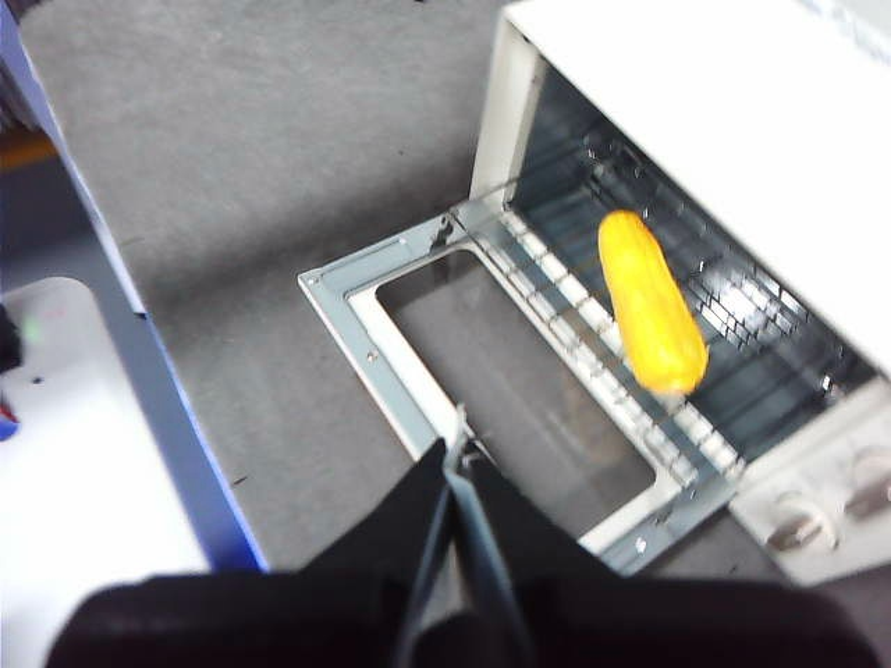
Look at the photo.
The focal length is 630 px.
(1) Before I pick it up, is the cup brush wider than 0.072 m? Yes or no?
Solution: I don't see the cup brush anywhere in the frame.
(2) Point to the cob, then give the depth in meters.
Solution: (650, 298), 0.38 m
